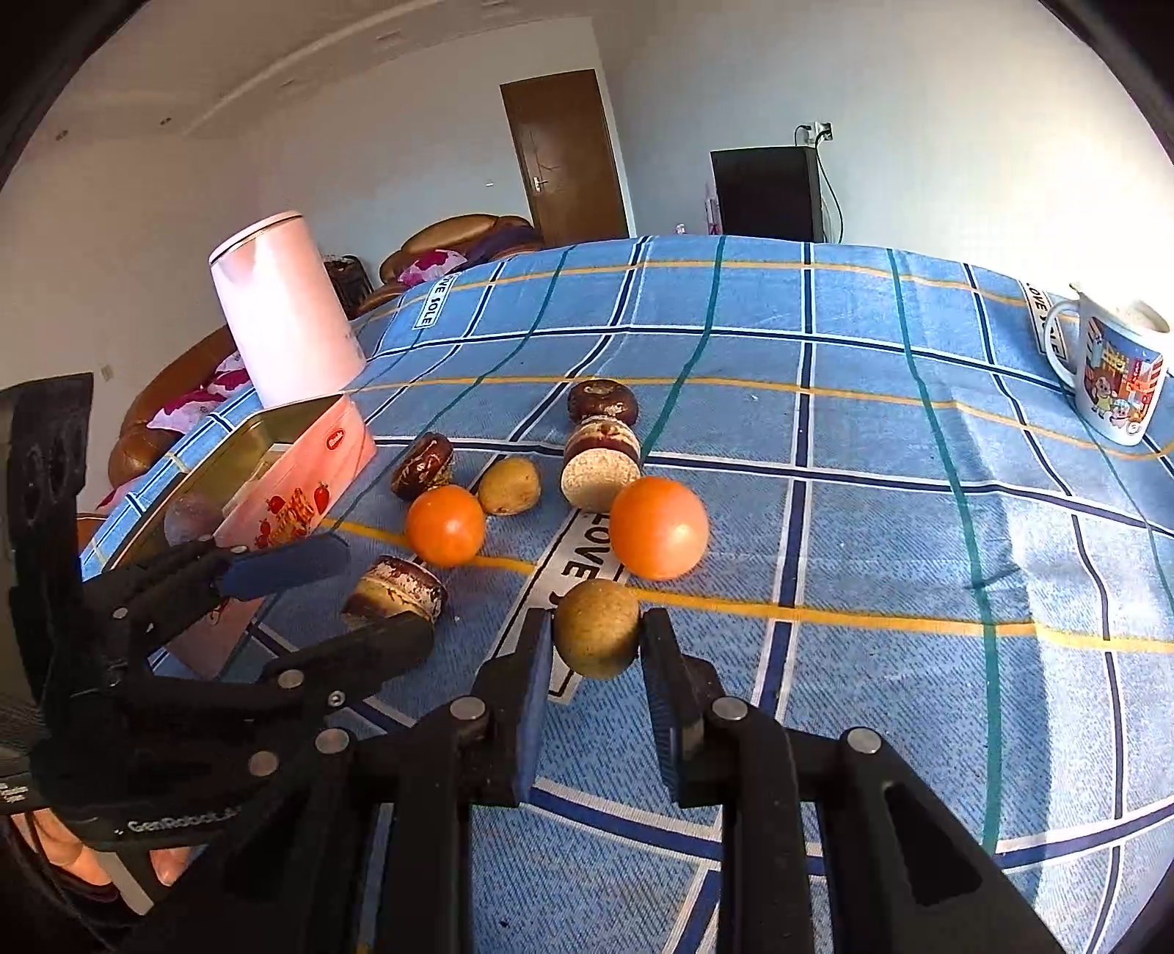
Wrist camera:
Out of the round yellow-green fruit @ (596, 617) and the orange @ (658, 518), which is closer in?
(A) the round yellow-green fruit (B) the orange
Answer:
(A) the round yellow-green fruit
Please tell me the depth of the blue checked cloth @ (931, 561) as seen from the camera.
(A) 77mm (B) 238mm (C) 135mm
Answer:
(C) 135mm
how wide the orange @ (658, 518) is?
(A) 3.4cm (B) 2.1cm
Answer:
(A) 3.4cm
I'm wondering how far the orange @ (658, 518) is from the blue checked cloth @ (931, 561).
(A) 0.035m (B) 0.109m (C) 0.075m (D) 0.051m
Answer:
(B) 0.109m
